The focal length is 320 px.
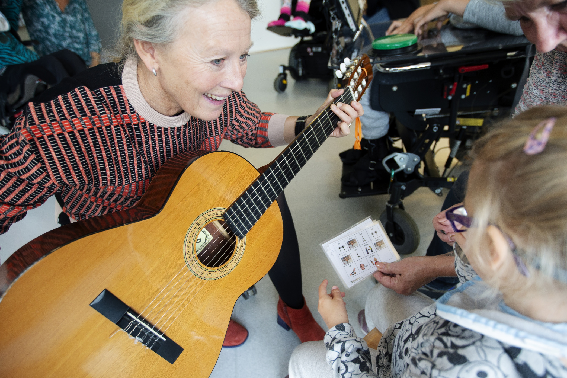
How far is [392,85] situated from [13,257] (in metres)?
1.42

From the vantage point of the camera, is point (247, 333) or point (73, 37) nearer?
point (247, 333)

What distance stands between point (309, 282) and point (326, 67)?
103 inches

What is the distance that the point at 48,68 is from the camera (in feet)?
6.74

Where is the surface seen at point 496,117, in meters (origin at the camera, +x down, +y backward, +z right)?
(-0.33, -1.50, 1.00)

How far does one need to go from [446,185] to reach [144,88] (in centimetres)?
145

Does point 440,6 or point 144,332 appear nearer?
point 144,332

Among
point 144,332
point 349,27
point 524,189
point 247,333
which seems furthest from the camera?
point 349,27

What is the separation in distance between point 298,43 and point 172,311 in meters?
3.42

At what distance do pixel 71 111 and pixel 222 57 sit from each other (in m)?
0.42

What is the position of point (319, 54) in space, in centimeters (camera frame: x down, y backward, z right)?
(-142, -341, 38)

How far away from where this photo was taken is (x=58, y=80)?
2103mm

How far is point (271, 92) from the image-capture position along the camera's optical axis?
373 cm

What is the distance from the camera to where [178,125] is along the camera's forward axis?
988mm

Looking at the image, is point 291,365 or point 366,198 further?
point 366,198

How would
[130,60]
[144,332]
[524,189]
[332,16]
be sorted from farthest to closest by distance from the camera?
[332,16]
[130,60]
[144,332]
[524,189]

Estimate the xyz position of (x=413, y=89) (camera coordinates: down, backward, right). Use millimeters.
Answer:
(-429, -1393, 567)

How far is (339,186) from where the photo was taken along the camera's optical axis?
2.20 metres

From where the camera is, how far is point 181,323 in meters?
0.83

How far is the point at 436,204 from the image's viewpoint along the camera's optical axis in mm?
1985

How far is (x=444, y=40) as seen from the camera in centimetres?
148

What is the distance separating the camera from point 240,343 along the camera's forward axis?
1363mm

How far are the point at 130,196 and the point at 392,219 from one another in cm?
122
